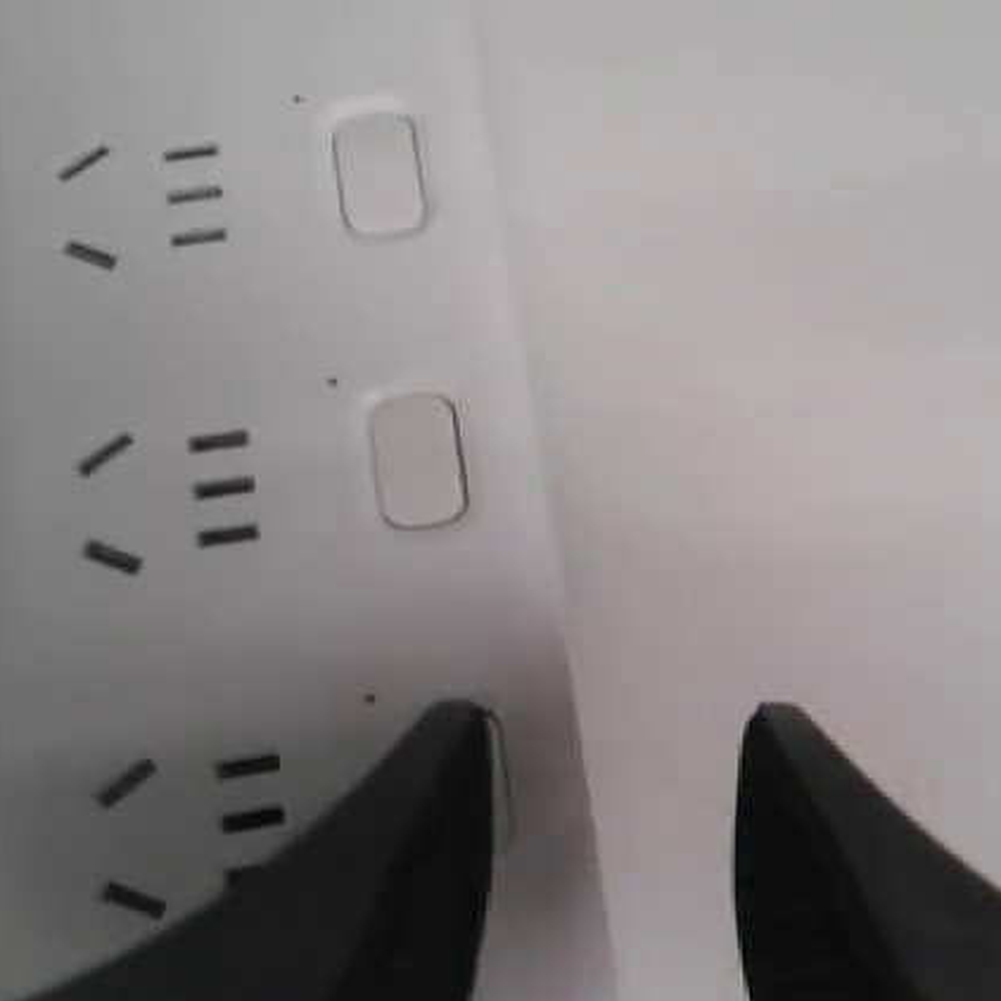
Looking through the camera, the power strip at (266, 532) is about 15 centimeters away.
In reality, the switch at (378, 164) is 1 centimeter wide.
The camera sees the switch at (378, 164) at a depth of 17 centimeters.
